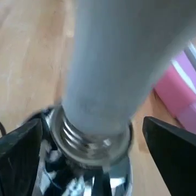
> Compute the displacement from the fingertips to the silvery socket at column 88, row 144 in the end-effector frame. Use a full sentence.
Relative to the gripper's fingertips, the silvery socket at column 88, row 144 is positioned 0.2 cm left, 0.6 cm down and 0.8 cm back.
